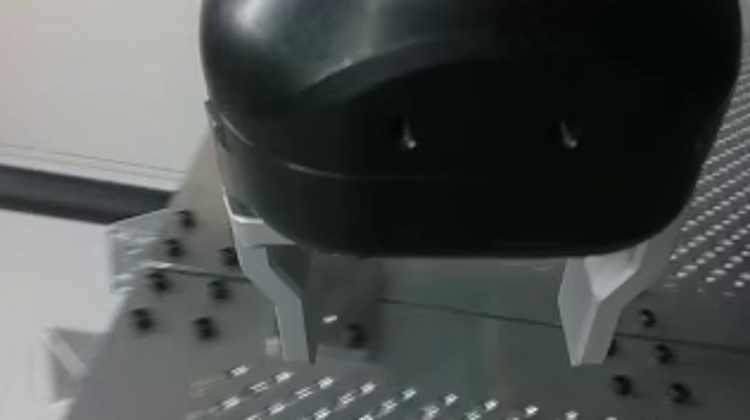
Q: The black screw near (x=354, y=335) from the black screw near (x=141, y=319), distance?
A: Looks like 10.3 cm.
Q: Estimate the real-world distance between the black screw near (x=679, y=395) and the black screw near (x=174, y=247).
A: About 27.8 cm, straight-line.
